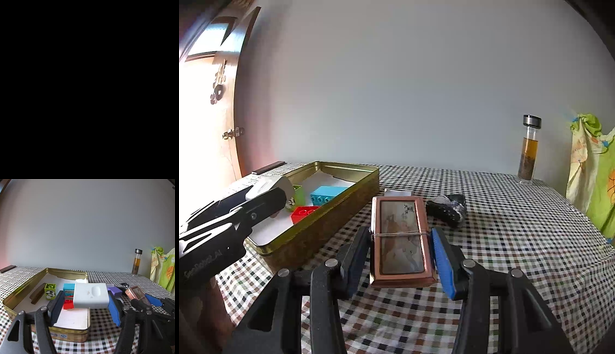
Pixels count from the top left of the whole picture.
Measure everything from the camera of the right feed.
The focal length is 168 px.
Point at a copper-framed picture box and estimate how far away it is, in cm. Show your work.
Position in the image: (401, 240)
Edge pixels: (372, 238), (428, 239)
Size in pixels = sqrt((428 - 372)**2 + (239 - 238)**2) = 56 px
Actual size ~ 3.8 cm
Distance = focal length * actual size / size in pixels = 168 * 3.8 / 56 = 11.4 cm
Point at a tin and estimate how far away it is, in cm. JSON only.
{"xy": [332, 215], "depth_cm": 21.3}
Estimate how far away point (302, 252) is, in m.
0.163
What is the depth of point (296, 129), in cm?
59.5
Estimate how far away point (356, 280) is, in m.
0.077
